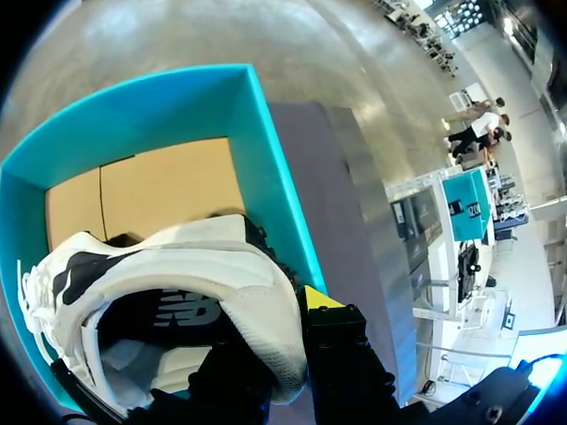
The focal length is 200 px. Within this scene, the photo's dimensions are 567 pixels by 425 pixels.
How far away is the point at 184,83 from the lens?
14.3 cm

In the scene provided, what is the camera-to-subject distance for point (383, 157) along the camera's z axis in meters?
1.64

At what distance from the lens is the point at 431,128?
2421 millimetres

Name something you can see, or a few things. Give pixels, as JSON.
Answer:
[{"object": "shoe", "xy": [196, 266]}]

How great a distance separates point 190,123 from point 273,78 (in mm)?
1484

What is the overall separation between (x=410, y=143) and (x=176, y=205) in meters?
2.55

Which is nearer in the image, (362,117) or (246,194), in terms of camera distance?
(246,194)

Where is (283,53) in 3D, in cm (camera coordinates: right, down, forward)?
(-2.6, -151.2, 143.8)

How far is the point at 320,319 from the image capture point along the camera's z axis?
7.5cm

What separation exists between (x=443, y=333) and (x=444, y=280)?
1.35 metres

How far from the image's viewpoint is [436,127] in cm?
256.0

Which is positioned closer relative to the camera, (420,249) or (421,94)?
(420,249)

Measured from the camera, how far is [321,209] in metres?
0.33

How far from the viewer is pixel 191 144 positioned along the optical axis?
253mm

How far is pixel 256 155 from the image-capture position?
0.606 feet

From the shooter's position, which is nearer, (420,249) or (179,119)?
(179,119)

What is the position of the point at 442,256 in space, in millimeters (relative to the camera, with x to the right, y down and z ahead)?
(1689, 470, 1565)

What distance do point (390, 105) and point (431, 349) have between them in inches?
125.75
